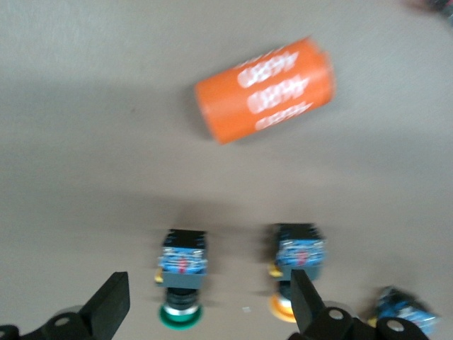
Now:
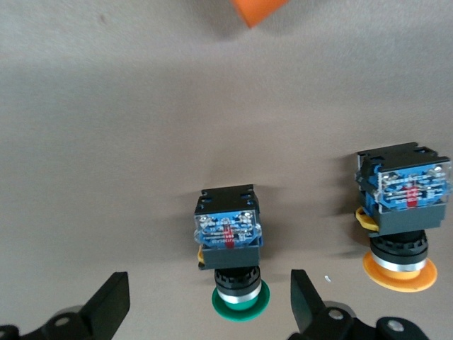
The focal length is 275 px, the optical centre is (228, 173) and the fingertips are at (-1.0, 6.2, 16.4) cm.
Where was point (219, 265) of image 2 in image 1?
[171, 284]
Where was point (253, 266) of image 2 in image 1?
[195, 289]
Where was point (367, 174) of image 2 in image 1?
[280, 239]
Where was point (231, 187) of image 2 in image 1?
[191, 231]
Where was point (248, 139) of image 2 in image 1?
[208, 202]
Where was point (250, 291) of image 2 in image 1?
[189, 307]
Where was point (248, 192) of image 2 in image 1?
[202, 236]
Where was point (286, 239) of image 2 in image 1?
[221, 274]
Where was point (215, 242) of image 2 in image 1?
[172, 267]
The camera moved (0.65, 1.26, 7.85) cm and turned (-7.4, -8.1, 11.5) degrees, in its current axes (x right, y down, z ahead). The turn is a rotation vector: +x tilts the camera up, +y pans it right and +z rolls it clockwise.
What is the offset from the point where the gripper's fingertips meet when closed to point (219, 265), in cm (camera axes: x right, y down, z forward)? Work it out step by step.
Same point in image 1: (171, 284)
Lens distortion: small, but the shift is too small to rely on once the turn is undone
Depth: about 15.8 cm
Right of the camera = (x - centre x) * depth / focal length = (219 - 228) * 15.8 / 275 = -0.5 cm
Down from the camera = (y - centre y) * depth / focal length = (265 - 173) * 15.8 / 275 = 5.3 cm
Offset = (right, down, depth) - fingertips = (-0.5, 5.3, 15.8) - (-1.0, 6.2, 16.4) = (0.5, -0.9, -0.6) cm
Between the fingers? yes
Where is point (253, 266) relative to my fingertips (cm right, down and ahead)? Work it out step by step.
Same point in image 1: (195, 289)
Lens distortion: small, but the shift is too small to rely on once the turn is undone
Depth: about 16.5 cm
Right of the camera = (x - centre x) * depth / focal length = (253 - 228) * 16.5 / 275 = 1.5 cm
Down from the camera = (y - centre y) * depth / focal length = (266 - 173) * 16.5 / 275 = 5.6 cm
Offset = (right, down, depth) - fingertips = (1.5, 5.6, 16.5) - (-1.0, 6.2, 16.4) = (2.5, -0.6, 0.1) cm
Between the fingers? maybe
